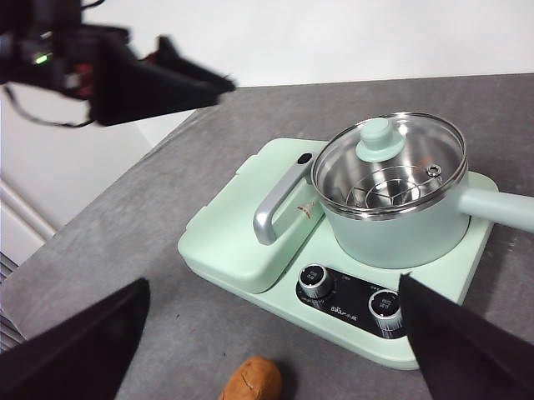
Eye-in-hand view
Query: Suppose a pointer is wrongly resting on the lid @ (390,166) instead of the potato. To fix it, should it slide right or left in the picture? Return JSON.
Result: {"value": "left"}
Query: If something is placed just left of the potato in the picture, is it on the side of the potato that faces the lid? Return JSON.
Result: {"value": "no"}
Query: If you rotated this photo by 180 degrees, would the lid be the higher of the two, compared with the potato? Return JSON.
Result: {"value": "no"}
